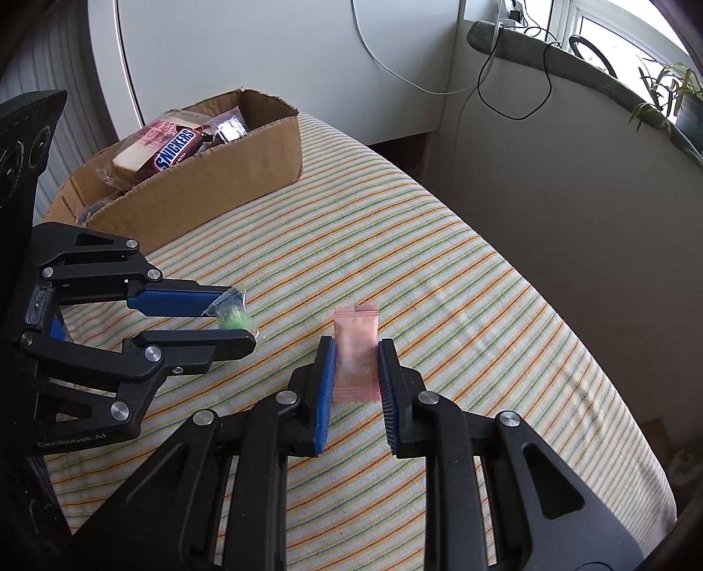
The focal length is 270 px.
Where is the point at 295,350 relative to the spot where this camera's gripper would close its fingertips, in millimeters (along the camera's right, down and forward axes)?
(-32, 2, 8)

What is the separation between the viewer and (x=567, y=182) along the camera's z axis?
14.12 inches

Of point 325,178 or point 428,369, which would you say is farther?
point 325,178

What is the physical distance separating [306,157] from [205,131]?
0.10 metres

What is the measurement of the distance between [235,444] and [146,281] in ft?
0.30

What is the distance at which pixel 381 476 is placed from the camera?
0.10 meters

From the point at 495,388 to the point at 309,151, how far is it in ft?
0.86

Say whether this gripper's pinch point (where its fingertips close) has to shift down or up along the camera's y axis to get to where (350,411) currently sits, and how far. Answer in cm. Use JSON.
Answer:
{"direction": "down", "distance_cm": 2.8}

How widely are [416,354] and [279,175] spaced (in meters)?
0.17

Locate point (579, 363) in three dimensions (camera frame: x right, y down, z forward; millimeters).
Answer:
(152, 58, 127)

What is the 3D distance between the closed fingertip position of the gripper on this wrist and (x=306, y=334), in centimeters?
3.0

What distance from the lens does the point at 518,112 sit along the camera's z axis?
1.235ft

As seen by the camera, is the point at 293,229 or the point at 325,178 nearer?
the point at 293,229

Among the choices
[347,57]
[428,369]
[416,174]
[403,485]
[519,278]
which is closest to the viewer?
[403,485]

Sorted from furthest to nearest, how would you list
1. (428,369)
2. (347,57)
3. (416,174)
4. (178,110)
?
(416,174) > (347,57) > (178,110) > (428,369)

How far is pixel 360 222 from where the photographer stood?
193mm

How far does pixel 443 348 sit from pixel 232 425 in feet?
0.37

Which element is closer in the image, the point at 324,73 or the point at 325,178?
the point at 325,178

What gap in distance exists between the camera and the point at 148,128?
0.17 meters

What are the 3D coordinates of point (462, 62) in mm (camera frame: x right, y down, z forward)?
(236, -462, 408)

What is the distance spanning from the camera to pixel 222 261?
0.559 ft

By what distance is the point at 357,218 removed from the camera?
195 millimetres

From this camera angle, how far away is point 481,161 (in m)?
0.51

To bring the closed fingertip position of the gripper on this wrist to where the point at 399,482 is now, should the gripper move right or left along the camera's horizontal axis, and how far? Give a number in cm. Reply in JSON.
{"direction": "right", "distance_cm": 2.0}

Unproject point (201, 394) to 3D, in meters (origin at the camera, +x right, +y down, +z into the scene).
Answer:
(-0.081, 0.062, 0.119)

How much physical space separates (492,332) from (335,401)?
99mm

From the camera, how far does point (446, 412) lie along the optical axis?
69mm
